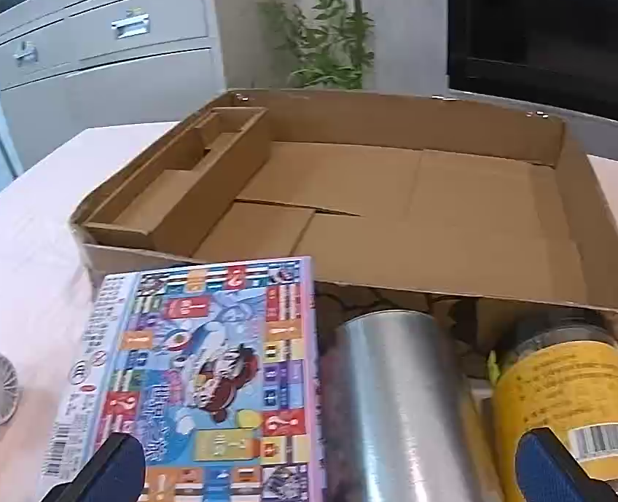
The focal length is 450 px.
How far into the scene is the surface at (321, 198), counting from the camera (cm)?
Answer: The camera is separated from the surface at (321, 198) by 48.2 cm.
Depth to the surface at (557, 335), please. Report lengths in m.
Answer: From where the picture was taken, the surface at (557, 335) is about 0.220 m away.
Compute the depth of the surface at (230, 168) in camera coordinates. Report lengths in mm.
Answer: Relative to the camera, the surface at (230, 168) sits at a depth of 497 mm.
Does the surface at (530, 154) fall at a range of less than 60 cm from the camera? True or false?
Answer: true
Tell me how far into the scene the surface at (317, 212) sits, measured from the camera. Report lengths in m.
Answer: The camera is separated from the surface at (317, 212) by 0.464 m.
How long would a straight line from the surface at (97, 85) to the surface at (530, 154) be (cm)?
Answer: Straight-line distance, the surface at (97, 85) to the surface at (530, 154): 98.5 cm.
